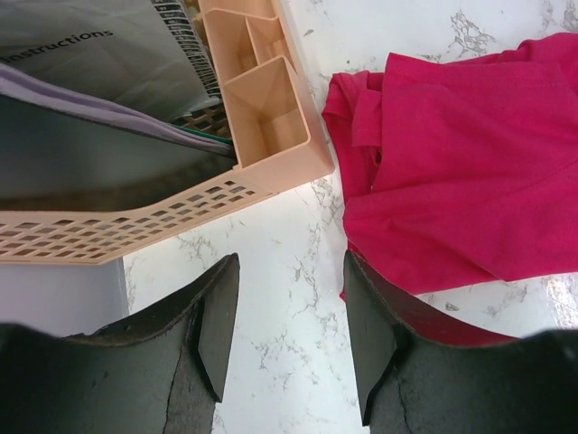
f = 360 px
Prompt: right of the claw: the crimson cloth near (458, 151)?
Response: yes

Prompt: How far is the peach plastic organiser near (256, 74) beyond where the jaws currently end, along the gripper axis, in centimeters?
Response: 21 centimeters

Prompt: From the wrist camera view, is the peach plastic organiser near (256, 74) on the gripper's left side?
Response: yes

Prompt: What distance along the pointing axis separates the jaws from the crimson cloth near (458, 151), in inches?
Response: 6 inches

